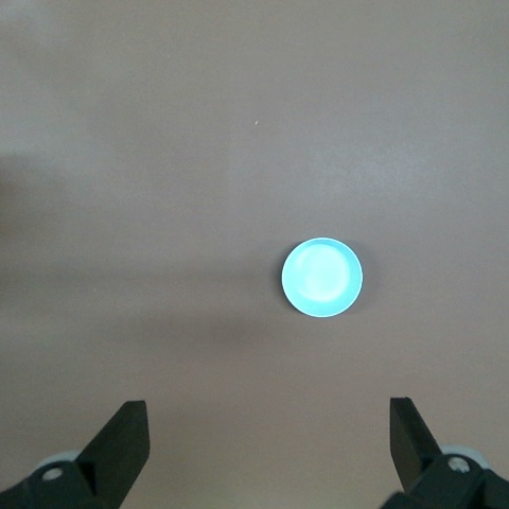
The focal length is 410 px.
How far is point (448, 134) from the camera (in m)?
0.63
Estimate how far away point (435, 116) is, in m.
0.63
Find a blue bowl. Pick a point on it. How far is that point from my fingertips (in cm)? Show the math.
Where the fingertips would meet: at (269, 405), depth ~ 16.4 cm
Blue bowl: at (322, 269), depth ~ 65.2 cm
Ahead = object depth - fingertip depth = 65.2 - 16.4 = 48.8 cm
Right of the fingertips ~ 5.3 cm
Down from the fingertips ~ -3.8 cm
Total distance = sqrt(ahead**2 + right**2 + down**2) = sqrt(48.8**2 + 5.3**2 + (-3.8)**2) = 49.2 cm
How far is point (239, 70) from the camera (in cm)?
62.1
